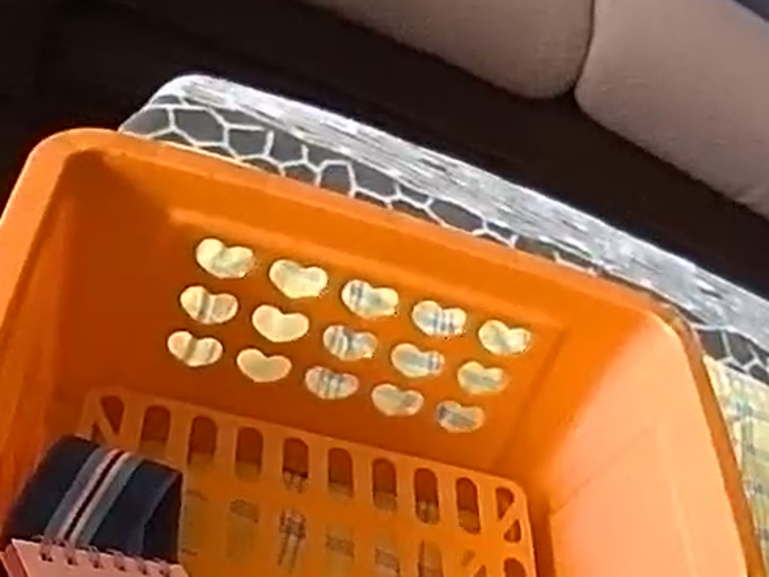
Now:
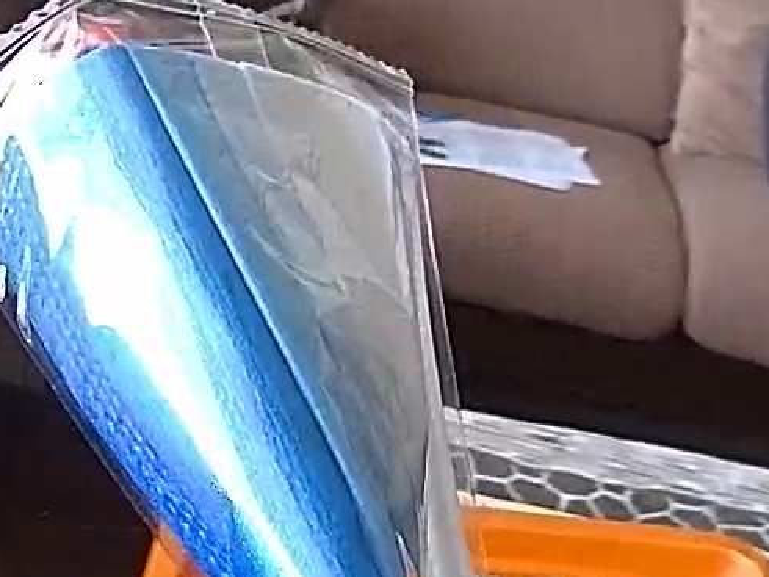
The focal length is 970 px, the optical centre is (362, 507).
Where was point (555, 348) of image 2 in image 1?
[435, 87]
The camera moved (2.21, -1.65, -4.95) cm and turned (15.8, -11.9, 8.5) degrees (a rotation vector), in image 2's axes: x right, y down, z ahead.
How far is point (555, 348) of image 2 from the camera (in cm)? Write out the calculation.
Same point in image 1: (435, 87)
Lens distortion: too large to triangulate
Depth: about 109.7 cm
